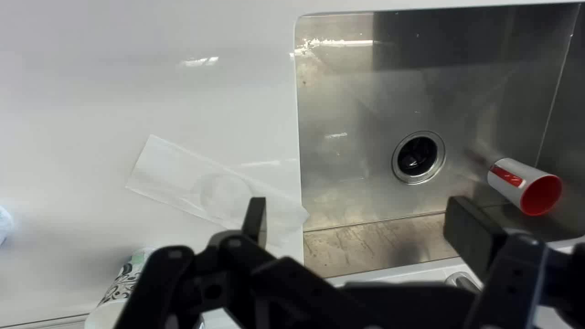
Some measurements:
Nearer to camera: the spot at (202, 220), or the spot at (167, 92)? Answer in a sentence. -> When the spot at (202, 220) and the spot at (167, 92) are compared by distance to the camera, the closer is the spot at (167, 92).
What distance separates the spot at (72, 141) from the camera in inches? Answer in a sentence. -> The spot at (72, 141) sits 15.6 in from the camera.
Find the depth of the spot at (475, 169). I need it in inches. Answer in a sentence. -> Seen from the camera, the spot at (475, 169) lies at a depth of 28.6 in.
